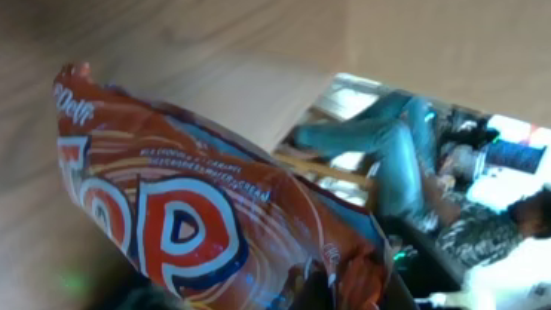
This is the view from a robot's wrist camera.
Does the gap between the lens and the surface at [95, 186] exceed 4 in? yes
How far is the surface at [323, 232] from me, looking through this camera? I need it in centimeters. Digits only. 9.8
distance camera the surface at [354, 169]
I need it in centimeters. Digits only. 216.1
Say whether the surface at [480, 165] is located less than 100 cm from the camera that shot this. no
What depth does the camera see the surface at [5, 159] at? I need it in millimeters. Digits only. 349
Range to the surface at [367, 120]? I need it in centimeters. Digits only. 213.6
